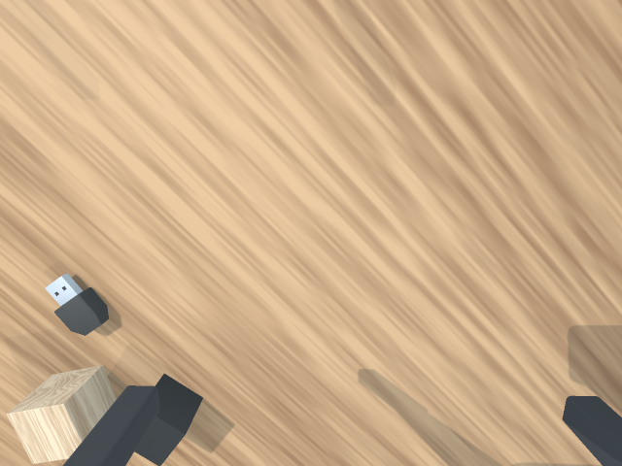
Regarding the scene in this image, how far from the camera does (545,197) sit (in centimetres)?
16.3

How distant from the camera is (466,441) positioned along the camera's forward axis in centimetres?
19.9

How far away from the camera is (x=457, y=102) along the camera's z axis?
0.509ft

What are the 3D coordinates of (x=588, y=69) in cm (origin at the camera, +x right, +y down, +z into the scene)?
(11.5, -6.8, 14.9)

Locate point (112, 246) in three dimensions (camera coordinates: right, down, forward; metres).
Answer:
(-0.099, 0.007, 0.180)

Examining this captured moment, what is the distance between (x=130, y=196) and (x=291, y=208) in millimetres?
77

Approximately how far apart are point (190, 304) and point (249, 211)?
5.9cm

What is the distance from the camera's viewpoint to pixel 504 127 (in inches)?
6.17

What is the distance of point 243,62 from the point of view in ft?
0.51

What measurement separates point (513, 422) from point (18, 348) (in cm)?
27.3

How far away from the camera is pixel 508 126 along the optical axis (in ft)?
0.51

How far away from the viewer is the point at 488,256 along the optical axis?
17.2 centimetres

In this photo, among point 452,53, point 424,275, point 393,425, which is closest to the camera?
point 452,53

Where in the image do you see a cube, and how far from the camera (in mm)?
(61, 413), 170 mm

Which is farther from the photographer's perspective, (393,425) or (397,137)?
(393,425)

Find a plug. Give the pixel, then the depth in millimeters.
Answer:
(78, 306), 178 millimeters

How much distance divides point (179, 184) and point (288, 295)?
7.5cm

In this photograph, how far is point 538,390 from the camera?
189 millimetres

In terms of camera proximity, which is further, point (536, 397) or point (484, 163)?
point (536, 397)
